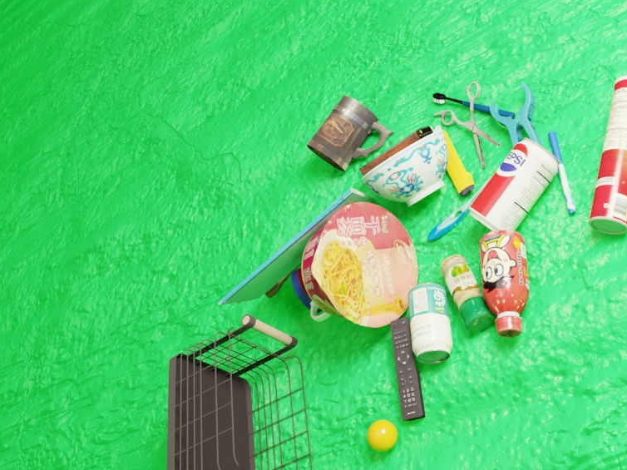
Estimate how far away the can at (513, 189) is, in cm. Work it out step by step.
Opposite edges: (543, 148), (486, 226)
Physical size parallel to the image plane ≈ 13.6 cm
Size in the image = √((543 − 486)² + (226 − 148)²) = 97 px
Focal length ≈ 760 px
Distance from the camera = focal length × physical size / size in the image = 760 × 13.6 / 97 = 106.6 cm
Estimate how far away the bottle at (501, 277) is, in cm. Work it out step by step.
Opposite edges: (502, 230), (508, 336)
Physical size parallel to the image plane ≈ 14.1 cm
Size in the image = √((508 − 502)² + (336 − 230)²) = 106 px
Distance from the camera = focal length × physical size / size in the image = 760 × 14.1 / 106 = 101.1 cm
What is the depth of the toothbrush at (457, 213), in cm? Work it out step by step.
Opposite edges: (427, 238), (483, 189)
Physical size parallel to the image plane ≈ 11.2 cm
Size in the image = √((483 − 427)² + (238 − 189)²) = 74 px
Distance from the camera = focal length × physical size / size in the image = 760 × 11.2 / 74 = 115.0 cm
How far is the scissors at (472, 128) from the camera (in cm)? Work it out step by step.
Opposite edges: (435, 112), (485, 167)
Physical size parallel to the image plane ≈ 11.6 cm
Size in the image = √((485 − 435)² + (167 − 112)²) = 74 px
Distance from the camera = focal length × physical size / size in the image = 760 × 11.6 / 74 = 119.1 cm
